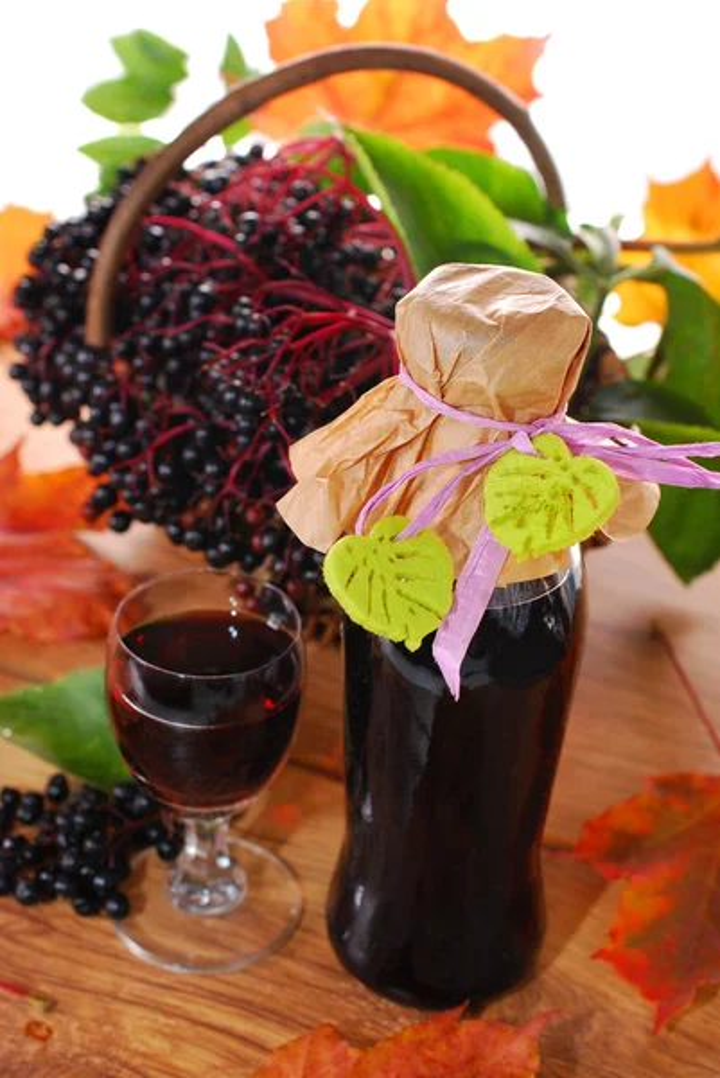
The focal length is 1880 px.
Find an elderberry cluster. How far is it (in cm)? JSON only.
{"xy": [216, 347], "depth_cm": 63.0}
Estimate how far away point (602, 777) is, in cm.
65.6
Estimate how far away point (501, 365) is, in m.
0.467
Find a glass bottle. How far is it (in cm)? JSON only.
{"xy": [453, 798], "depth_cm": 54.3}
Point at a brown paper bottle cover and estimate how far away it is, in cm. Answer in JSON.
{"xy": [469, 372], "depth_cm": 47.0}
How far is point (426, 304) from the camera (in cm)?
47.4
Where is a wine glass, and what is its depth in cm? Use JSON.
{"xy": [207, 760], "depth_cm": 55.9}
